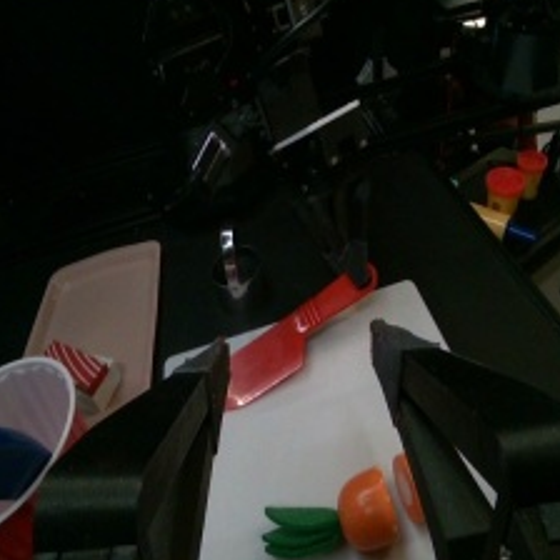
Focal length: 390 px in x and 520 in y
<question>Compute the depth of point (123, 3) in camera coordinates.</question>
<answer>541 mm.</answer>
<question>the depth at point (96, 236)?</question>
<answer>558 mm.</answer>
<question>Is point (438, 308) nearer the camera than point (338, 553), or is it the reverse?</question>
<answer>Point (338, 553).</answer>
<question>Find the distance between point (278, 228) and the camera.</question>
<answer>504 mm.</answer>
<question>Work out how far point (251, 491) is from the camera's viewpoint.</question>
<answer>312 mm.</answer>
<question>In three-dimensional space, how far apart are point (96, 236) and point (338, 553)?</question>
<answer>456 mm.</answer>
